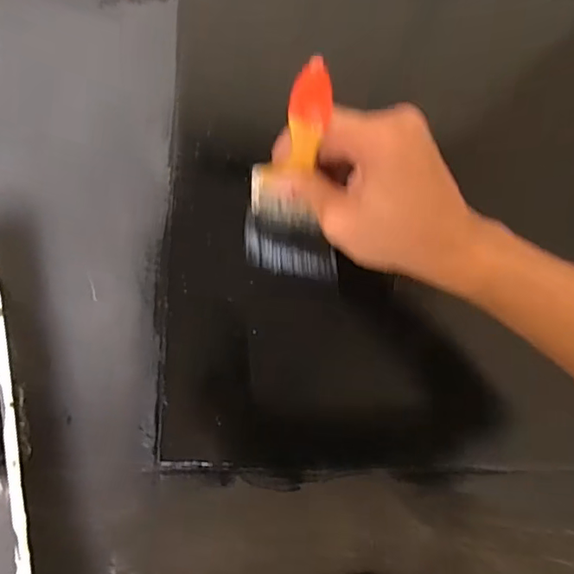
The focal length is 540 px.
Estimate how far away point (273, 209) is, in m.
0.335
